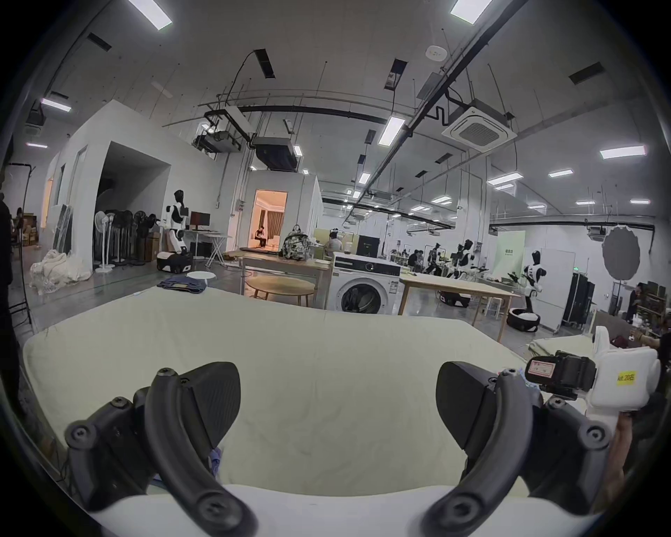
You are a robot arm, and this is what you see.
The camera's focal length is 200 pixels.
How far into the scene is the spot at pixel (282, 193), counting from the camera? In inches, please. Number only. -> 253.3
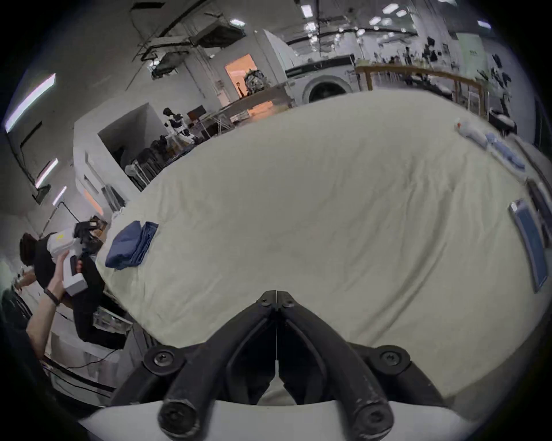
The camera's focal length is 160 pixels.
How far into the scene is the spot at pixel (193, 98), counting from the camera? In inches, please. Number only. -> 173.6
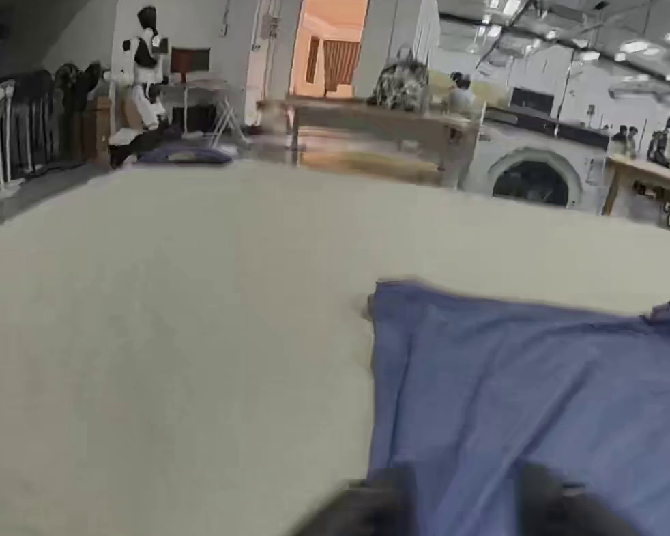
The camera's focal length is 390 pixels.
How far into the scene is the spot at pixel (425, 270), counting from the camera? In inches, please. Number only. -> 23.1
